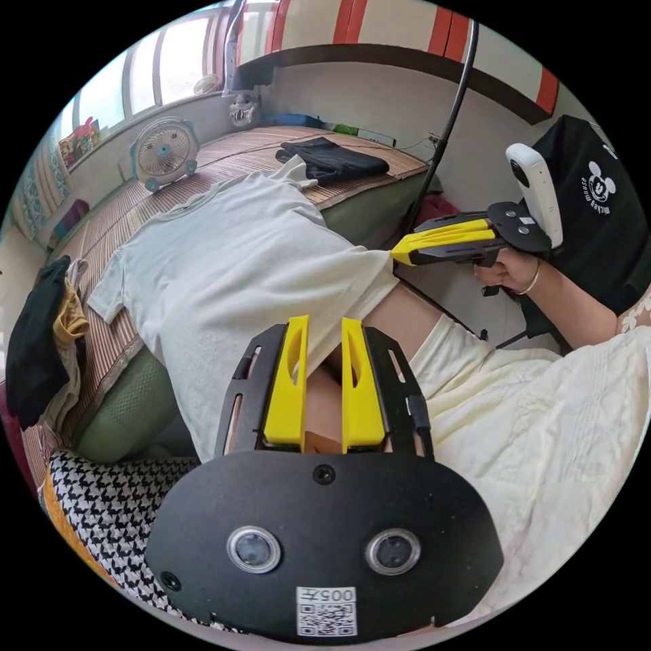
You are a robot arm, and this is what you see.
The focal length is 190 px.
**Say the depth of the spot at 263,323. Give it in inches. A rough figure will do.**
9 in, roughly.

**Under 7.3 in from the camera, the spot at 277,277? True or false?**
False

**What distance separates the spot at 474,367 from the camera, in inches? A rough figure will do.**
Maybe 10 in.

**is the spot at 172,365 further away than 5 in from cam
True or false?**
True

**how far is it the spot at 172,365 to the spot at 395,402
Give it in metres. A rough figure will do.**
Estimated: 0.26 m.

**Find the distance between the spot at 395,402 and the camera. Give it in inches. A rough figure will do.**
About 3 in.

